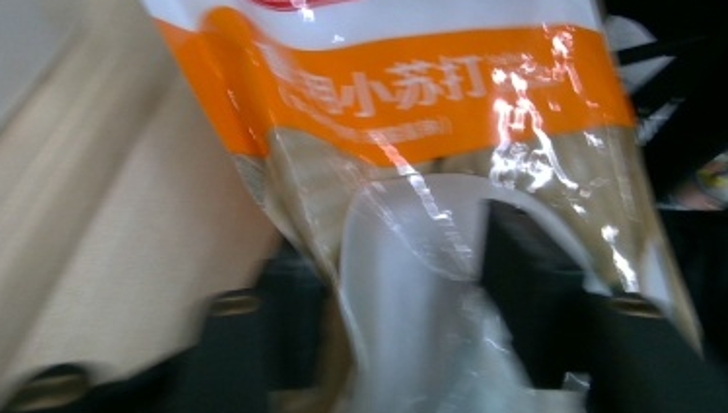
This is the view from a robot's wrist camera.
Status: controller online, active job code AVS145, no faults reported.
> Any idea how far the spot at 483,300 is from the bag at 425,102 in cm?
4.9 cm
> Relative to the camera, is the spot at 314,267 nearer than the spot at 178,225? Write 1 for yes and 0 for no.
1
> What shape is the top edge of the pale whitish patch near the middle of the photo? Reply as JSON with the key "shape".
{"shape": "rounded arch"}
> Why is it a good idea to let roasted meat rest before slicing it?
Resting helps the meat keep more of its juices when it is cut.
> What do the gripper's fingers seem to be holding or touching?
They seem to be around the lower part of a shiny plastic bag with an orange band.
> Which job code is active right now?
The active job code is AVS145.
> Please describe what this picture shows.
A blurry close-up shows a shiny plastic bag with a white top and an orange band of Chinese writing, with black gripper parts in front of it and a beige surface to the left.
